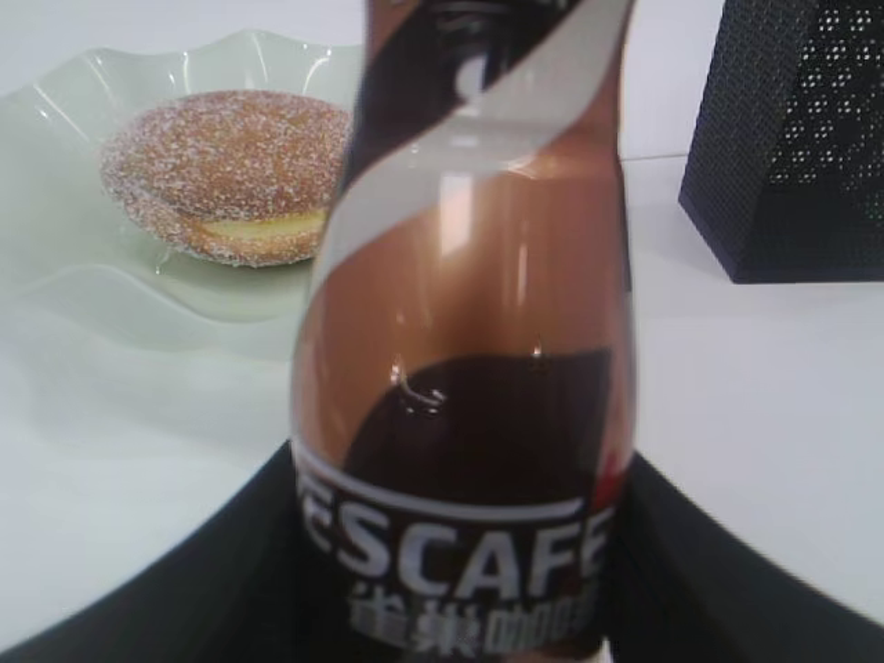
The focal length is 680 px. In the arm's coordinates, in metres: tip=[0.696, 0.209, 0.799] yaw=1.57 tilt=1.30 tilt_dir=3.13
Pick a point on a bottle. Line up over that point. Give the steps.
Bottle: pixel (471, 347)
Where the gripper would land: (455, 488)
Error right in the picture ≈ 0.000 m
Error up in the picture ≈ -0.018 m (measured in the arm's xy plane; from this camera angle, the point appears above the landing spot)
Picture right, in the arm's axes = (cos(yaw), sin(yaw)) = (cos(1.57), sin(1.57)) = (0.001, 1.000)
Picture up, in the arm's axes = (-sin(yaw), cos(yaw)) = (-1.000, 0.001)
Move = error right × picture right + error up × picture up = 0.000 × (0.001, 1.000) + (-0.018) × (-1.000, 0.001) = (0.018, 0.000) m
Goal = tip + move = (0.696, 0.209) + (0.018, 0.000) = (0.714, 0.209) m
Length of the move = √(0.018² + 0.000²) = 0.018 m
Lined up before moving (within 0.02 m)? 0.018 < 0.02, so yes
